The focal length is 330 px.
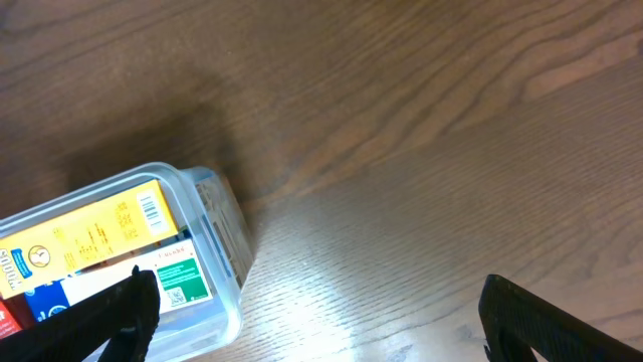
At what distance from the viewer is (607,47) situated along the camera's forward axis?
282 millimetres

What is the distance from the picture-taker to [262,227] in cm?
30.8

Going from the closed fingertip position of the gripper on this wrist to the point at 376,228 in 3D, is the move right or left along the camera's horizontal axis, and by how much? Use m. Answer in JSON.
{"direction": "right", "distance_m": 0.054}

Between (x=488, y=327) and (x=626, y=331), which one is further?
(x=626, y=331)

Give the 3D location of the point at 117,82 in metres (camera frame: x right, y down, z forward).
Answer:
(-0.182, -0.087, 0.292)

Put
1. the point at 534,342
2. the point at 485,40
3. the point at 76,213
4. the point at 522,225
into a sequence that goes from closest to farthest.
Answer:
the point at 534,342, the point at 76,213, the point at 485,40, the point at 522,225

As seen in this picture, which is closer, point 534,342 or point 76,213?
point 534,342

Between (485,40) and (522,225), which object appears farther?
(522,225)

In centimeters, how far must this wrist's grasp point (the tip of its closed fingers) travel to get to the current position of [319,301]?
23.7

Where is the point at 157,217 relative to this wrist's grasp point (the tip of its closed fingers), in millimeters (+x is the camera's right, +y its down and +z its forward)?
(-109, -9, 124)

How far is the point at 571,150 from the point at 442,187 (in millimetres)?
121

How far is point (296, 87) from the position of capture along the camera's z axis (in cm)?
29.0

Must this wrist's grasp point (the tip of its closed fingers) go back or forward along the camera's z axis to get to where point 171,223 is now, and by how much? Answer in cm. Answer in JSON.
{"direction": "forward", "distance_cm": 12.5}

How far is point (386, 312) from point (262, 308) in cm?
12.1

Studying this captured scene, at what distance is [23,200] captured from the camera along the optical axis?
1.008ft

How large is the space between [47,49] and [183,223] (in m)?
0.22

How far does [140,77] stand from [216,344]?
0.767ft

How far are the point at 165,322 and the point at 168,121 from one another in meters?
0.17

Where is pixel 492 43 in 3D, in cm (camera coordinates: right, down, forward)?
(15.3, -11.9, 28.3)

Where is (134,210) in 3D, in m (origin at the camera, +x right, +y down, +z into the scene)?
(-0.124, 0.021, 0.218)

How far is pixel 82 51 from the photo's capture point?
28.9 centimetres

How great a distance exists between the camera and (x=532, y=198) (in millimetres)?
301

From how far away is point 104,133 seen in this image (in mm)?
298

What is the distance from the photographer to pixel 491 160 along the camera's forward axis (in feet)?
0.97

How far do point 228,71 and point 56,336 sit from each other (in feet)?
0.86

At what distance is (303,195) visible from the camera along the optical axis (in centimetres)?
30.3

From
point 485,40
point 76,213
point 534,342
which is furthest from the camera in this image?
point 485,40
